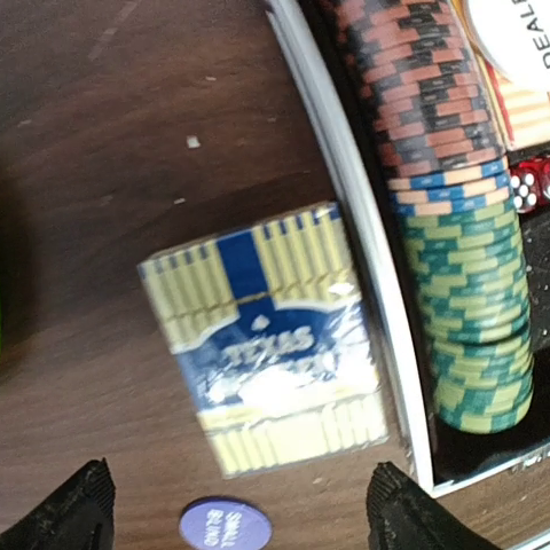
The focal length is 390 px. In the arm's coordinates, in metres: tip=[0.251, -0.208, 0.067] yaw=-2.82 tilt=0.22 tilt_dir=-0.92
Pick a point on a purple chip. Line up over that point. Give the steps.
Purple chip: at (214, 521)
Going straight down, the gripper lands at: (247, 412)
Offset right in the image ≈ -0.015 m
Offset up in the image ≈ -0.081 m
Image right, in the arm's axes = (cos(yaw), sin(yaw)) = (cos(-2.82), sin(-2.82)) = (-0.949, -0.316)
Image up, in the arm's axes = (-sin(yaw), cos(yaw)) = (0.316, -0.949)
Move = offset right * image right + offset up * image up = -0.015 * (-0.949, -0.316) + (-0.081) * (0.316, -0.949) = (-0.011, 0.082) m
Goal = tip + move = (0.251, -0.208) + (-0.011, 0.082) = (0.240, -0.126) m
Length of the move = sqrt((-0.011)^2 + 0.082^2) = 0.083 m
Lined up to begin with (within 0.02 m)? 0.083 >= 0.02, so no
